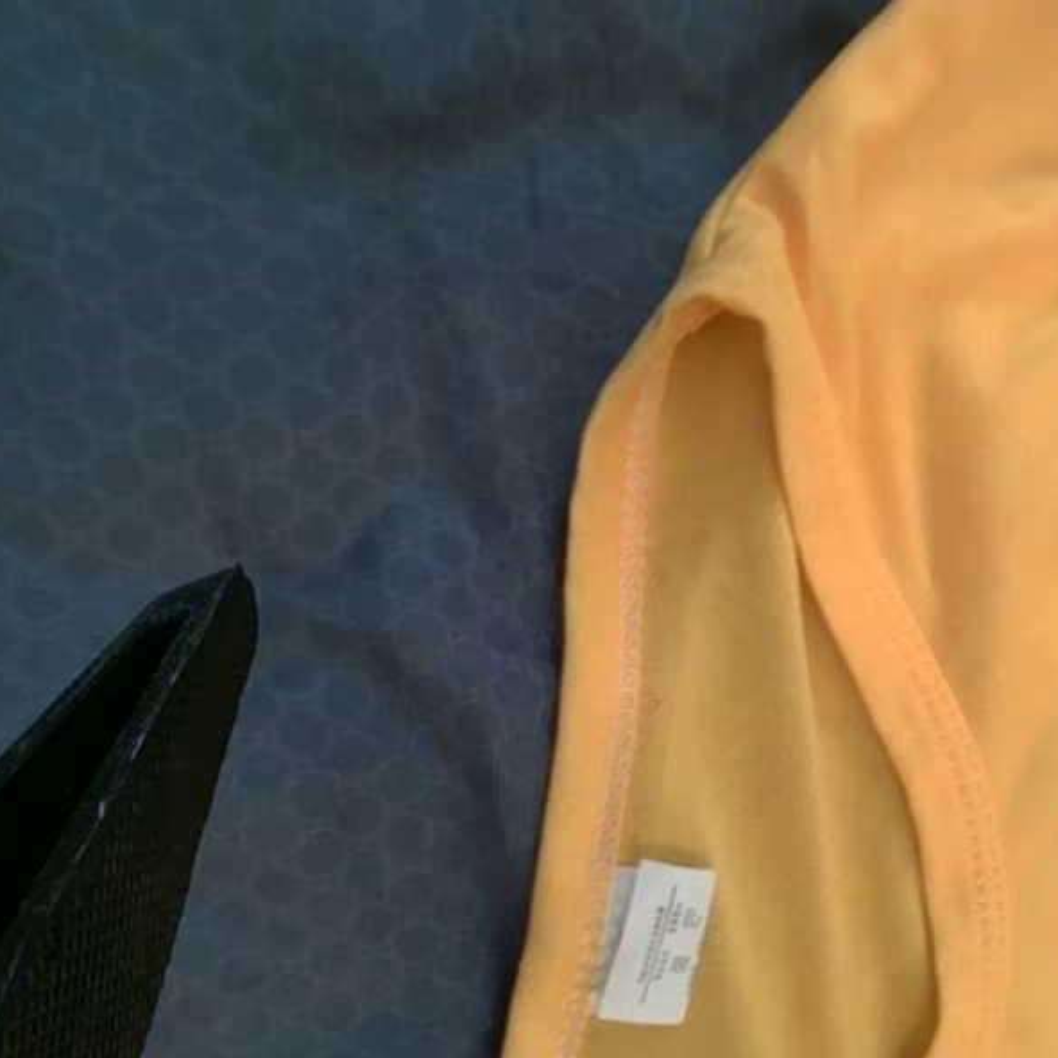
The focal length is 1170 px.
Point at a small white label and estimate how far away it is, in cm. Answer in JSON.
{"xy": [666, 892], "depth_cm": 16.7}
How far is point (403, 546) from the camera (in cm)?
17.6
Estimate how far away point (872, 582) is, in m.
0.17
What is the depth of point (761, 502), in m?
0.17
